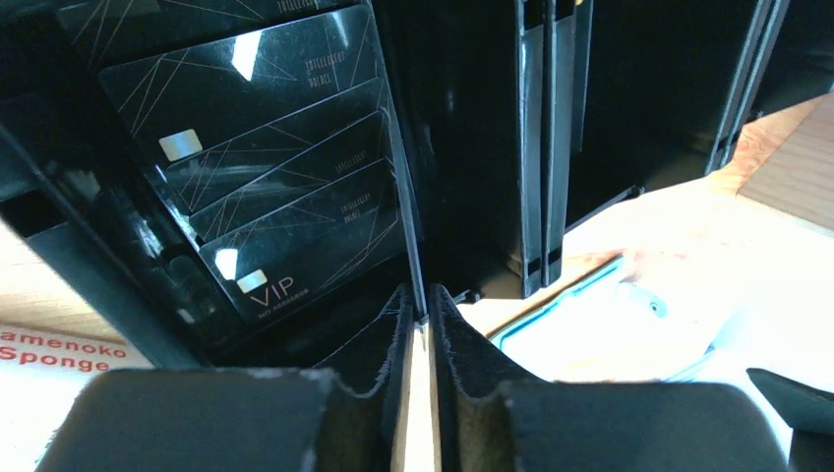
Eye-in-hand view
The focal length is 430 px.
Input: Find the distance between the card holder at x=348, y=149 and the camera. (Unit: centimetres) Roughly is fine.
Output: 18 centimetres
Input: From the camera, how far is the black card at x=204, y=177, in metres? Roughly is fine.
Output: 0.15 metres
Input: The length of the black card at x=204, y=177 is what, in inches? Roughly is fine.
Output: 3 inches
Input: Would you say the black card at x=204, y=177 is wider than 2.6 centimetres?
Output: no
